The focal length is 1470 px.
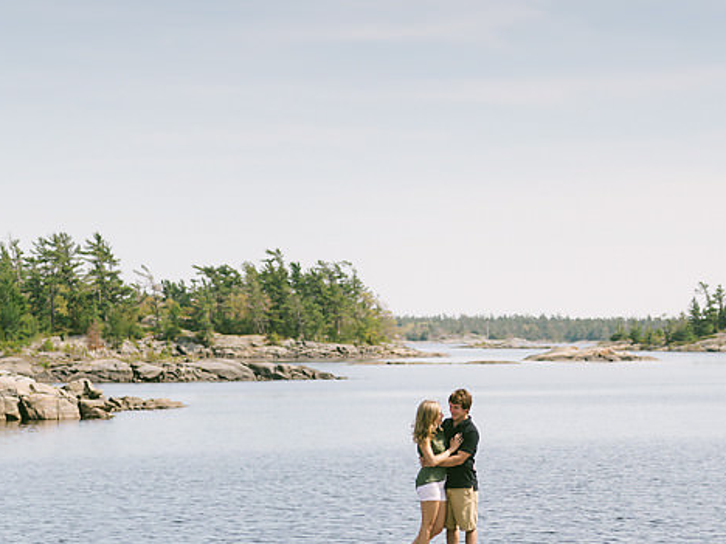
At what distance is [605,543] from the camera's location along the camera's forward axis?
2944 cm

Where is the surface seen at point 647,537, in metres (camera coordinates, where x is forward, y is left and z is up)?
(30.38, -5.97, -5.57)

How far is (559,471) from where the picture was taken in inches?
1856

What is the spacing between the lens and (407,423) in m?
76.1

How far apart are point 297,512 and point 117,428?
39055 mm

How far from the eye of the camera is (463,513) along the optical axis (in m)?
17.4

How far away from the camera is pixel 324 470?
160 feet

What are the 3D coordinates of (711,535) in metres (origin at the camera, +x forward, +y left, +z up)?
(30.58, -7.38, -5.59)

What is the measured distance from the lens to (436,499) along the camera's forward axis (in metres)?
17.3

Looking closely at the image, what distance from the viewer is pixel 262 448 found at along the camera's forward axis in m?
59.2

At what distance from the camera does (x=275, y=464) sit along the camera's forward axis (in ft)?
169

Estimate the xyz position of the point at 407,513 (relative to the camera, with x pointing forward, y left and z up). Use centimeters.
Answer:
(3562, -108, -591)

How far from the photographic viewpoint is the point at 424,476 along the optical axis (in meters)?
17.3

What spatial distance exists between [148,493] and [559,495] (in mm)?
11698
